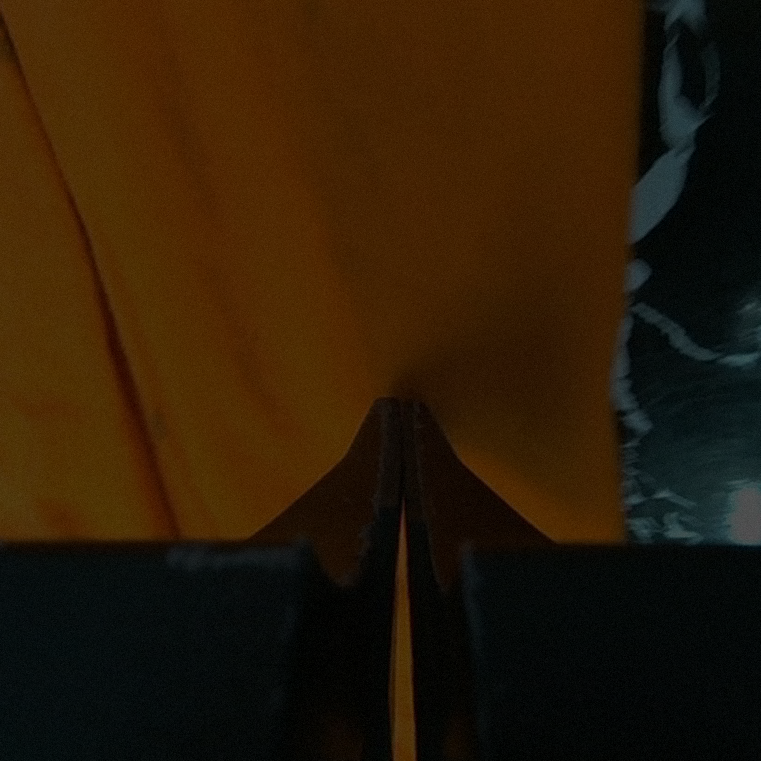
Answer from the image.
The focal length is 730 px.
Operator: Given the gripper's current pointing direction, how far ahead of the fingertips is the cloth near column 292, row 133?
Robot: 3.0cm
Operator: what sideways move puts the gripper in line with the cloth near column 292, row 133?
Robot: left by 1.9cm
